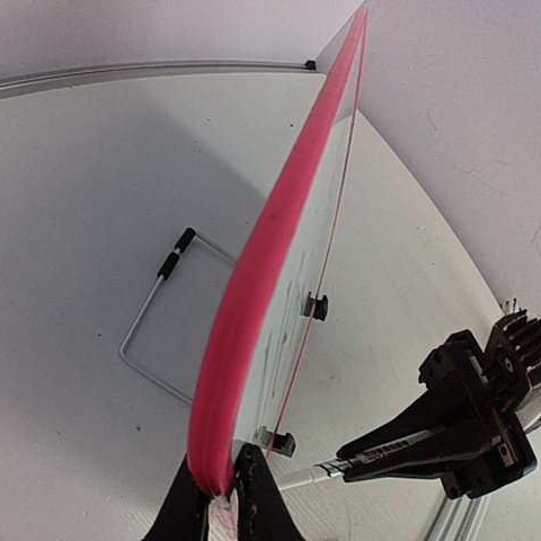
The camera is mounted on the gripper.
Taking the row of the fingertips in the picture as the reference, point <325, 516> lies below it.
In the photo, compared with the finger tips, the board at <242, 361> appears higher.
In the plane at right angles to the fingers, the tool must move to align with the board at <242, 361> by 0.2 cm right and 5.0 cm up.
